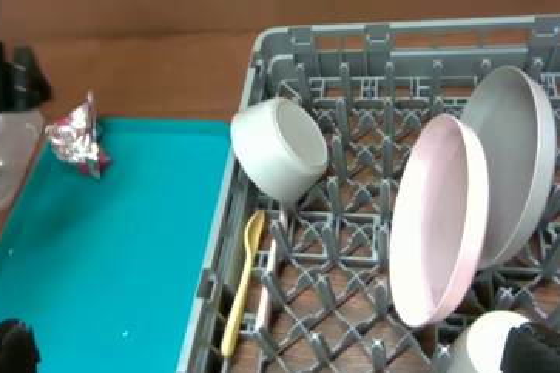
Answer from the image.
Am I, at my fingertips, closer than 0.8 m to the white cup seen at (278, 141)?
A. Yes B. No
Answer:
A. Yes
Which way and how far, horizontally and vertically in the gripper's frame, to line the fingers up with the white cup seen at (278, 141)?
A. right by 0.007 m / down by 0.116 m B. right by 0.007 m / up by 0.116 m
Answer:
A. right by 0.007 m / down by 0.116 m
